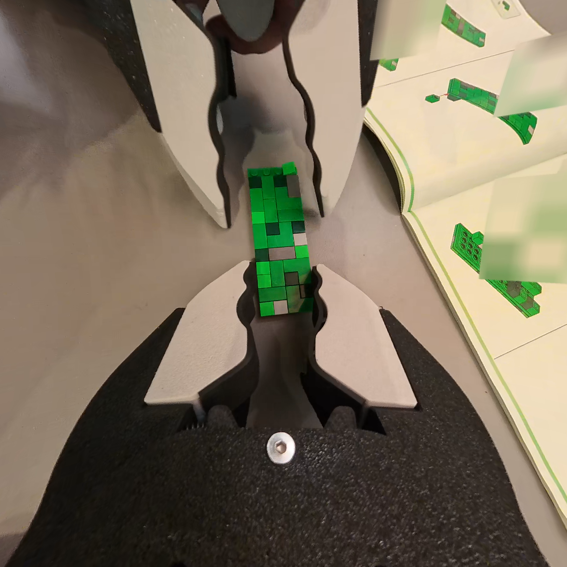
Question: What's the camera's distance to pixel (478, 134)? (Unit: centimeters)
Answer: 15.2 cm or so.

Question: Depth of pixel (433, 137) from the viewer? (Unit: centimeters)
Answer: That's 15.2 cm.

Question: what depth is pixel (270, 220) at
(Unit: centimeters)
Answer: Around 14.5 cm.

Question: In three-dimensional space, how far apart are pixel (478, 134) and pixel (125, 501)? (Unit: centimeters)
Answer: ~23.0 cm

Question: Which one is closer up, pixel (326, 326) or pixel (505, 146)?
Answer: It's pixel (326, 326).

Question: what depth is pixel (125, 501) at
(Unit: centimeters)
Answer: 4.2 cm, roughly.

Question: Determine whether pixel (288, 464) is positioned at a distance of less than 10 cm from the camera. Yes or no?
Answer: yes

